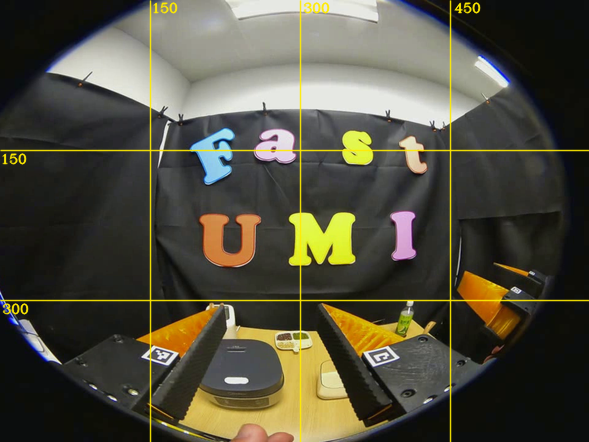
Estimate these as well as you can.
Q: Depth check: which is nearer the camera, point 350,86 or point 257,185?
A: point 257,185
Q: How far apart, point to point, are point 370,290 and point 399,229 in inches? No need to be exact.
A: 15
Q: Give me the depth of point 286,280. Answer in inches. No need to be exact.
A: 36
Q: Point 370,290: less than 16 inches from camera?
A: no
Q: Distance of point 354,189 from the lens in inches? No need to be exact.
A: 37
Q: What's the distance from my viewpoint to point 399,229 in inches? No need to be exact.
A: 36
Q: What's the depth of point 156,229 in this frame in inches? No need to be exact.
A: 35
